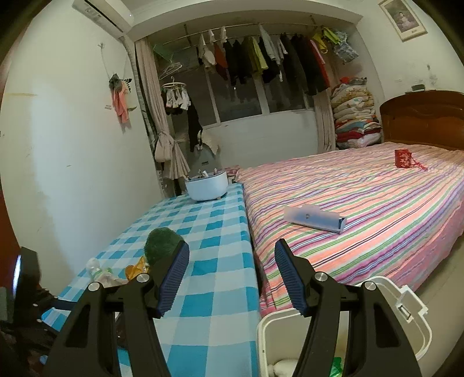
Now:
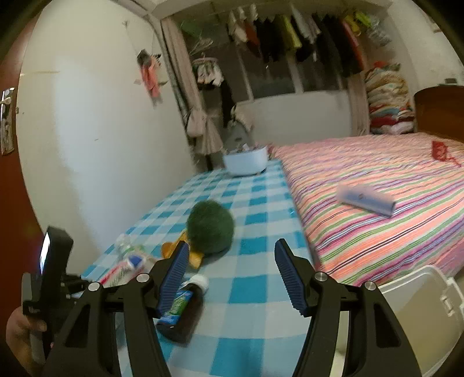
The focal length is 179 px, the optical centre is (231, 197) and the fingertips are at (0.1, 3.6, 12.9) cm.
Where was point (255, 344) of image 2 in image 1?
[200, 350]
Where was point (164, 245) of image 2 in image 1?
[127, 268]
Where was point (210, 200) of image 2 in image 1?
[164, 228]
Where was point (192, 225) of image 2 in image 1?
[148, 250]
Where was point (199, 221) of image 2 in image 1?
[153, 247]
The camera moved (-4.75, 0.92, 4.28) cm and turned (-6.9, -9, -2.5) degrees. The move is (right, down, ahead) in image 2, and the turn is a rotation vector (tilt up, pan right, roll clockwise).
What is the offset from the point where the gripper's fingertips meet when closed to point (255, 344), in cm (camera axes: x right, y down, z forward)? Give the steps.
Match in image 1: (200, 350)
Lens distortion: too large to triangulate
Depth by eye ≈ 15.2 cm
Right of the camera ≈ 2.7 cm
Down from the camera ≈ 16.8 cm
Offset = (right, down, depth) − fingertips = (2.7, 16.8, 15.2) − (0.1, 3.6, 12.9) = (2.6, 13.2, 2.3) cm
Between the fingers? no
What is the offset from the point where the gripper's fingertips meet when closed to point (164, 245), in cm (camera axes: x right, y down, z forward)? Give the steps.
Match in image 1: (127, 268)
Lens distortion: too large to triangulate
Depth by eye ≈ 33.1 cm
Right of the camera ≈ -13.5 cm
Down from the camera ≈ 9.6 cm
Offset = (right, down, depth) − fingertips = (-13.5, 9.6, 33.1) − (0.1, 3.6, 12.9) = (-13.6, 6.0, 20.2) cm
Between the fingers? no
